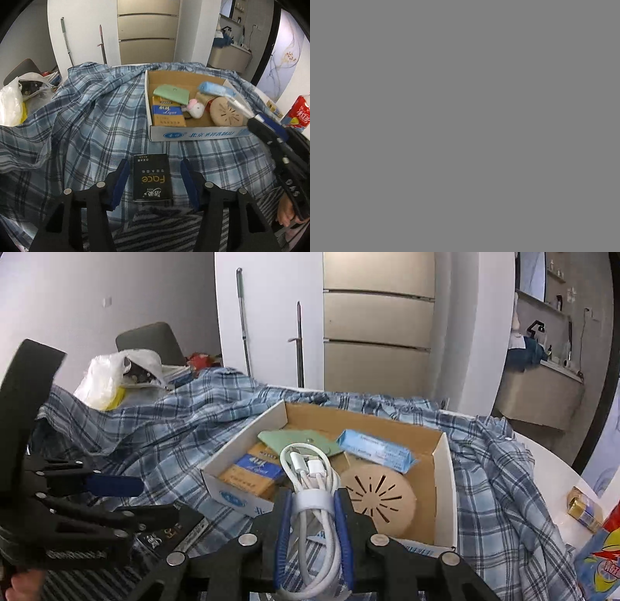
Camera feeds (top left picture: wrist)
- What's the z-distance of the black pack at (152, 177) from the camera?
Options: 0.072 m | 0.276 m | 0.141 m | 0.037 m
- 0.141 m
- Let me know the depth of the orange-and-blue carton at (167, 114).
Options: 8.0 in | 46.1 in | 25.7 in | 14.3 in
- 8.0 in
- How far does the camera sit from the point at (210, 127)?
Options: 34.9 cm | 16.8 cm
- 16.8 cm
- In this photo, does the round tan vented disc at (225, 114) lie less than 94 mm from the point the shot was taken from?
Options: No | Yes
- No
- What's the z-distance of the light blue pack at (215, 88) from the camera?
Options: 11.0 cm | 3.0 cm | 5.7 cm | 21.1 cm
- 21.1 cm
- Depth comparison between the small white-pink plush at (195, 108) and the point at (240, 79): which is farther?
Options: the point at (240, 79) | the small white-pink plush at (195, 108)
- the point at (240, 79)
